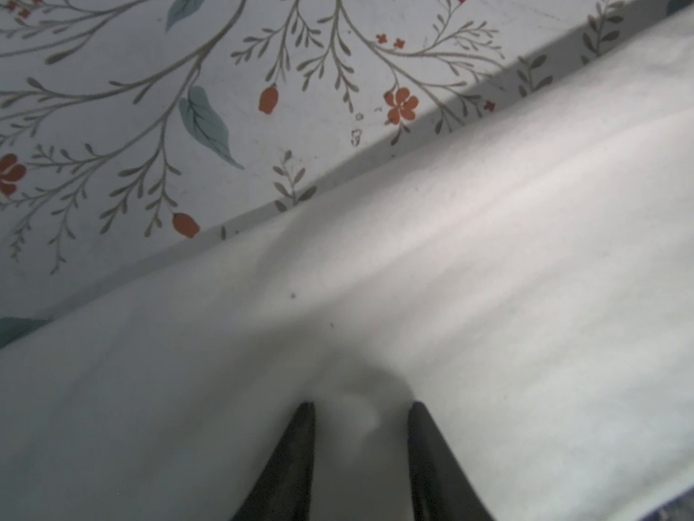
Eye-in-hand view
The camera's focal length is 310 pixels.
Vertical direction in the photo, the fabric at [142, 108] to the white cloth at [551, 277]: down.
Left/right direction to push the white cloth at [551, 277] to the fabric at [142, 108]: left.
